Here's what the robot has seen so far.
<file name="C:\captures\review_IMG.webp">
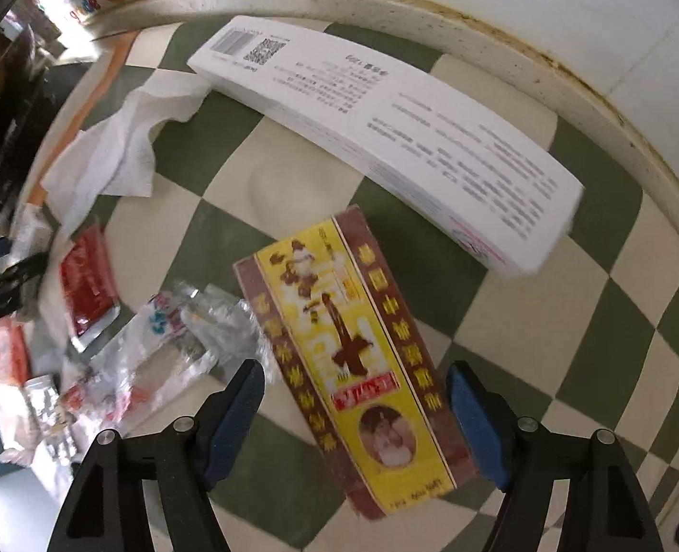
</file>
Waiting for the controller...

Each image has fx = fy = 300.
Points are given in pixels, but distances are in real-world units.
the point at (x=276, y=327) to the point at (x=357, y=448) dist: 6.4 centimeters.
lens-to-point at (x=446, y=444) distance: 10.9 centimeters.
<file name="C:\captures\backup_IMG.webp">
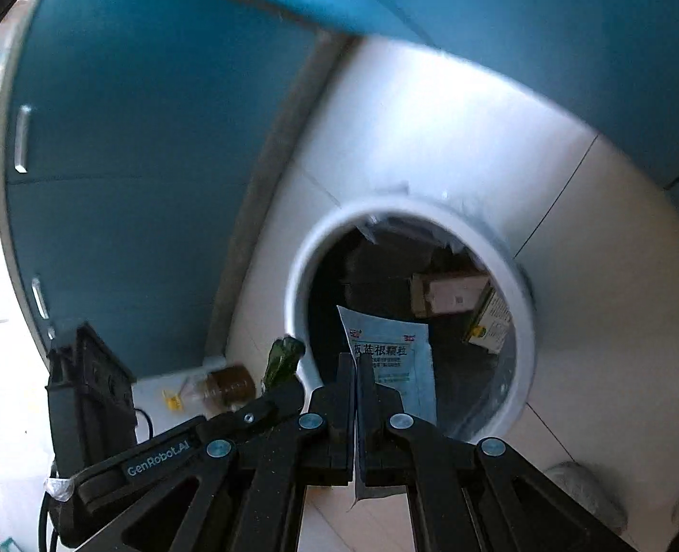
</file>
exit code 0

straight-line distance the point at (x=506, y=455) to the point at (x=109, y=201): 67.7 centimeters.
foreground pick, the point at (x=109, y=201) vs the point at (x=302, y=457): The point at (x=302, y=457).
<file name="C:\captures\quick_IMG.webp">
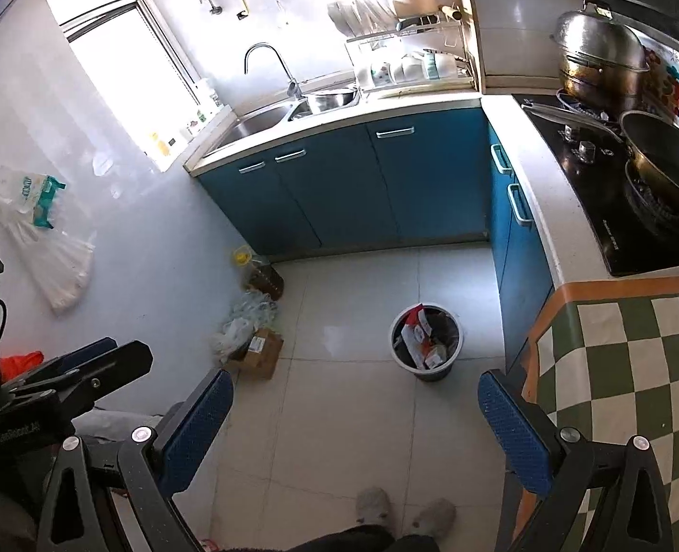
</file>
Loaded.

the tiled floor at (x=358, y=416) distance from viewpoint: 103.2 centimeters.
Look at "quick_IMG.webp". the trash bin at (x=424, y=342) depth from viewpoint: 93.1 centimeters.
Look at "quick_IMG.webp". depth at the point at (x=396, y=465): 87.5 centimeters.
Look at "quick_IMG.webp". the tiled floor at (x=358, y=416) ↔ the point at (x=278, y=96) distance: 151.6 centimeters.
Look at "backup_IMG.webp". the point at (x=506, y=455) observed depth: 5.4 centimeters.
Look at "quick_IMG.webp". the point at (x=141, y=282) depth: 92.8 centimeters.
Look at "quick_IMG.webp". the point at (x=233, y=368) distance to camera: 131.6 centimeters.
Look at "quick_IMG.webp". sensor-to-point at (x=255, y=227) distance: 141.8 centimeters.
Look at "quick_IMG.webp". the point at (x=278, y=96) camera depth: 127.2 centimeters.
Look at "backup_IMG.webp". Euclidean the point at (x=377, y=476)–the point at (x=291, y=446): 2.3 centimeters.
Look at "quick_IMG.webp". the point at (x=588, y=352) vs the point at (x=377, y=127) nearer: The point at (x=588, y=352).
